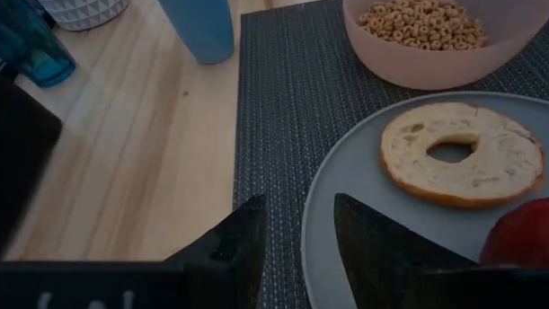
[request] In terms of depth, which comes first from the camera: the spot at (431, 180) or the spot at (546, 66)?
[reply] the spot at (431, 180)
[request] In terms of depth, which comes first from the camera: the spot at (313, 192) or the spot at (355, 97)?
[reply] the spot at (313, 192)
[request] In terms of depth, which comes first from the camera: the spot at (189, 128) or the spot at (350, 153)?
[reply] the spot at (350, 153)
[request] distance the spot at (189, 128) and the spot at (355, 97)
Measure in cm. Round it. Say it as you would aloud.
[reply] eighteen centimetres
[request] Where along the depth axis is the spot at (33, 186), counting from the camera, in cm? Round it. Say it as you would aloud.
[reply] thirty-one centimetres
[request] From the spot at (431, 180), how far is the spot at (350, 153), in cm? Round it. Say it as you would aloud.
[reply] seven centimetres
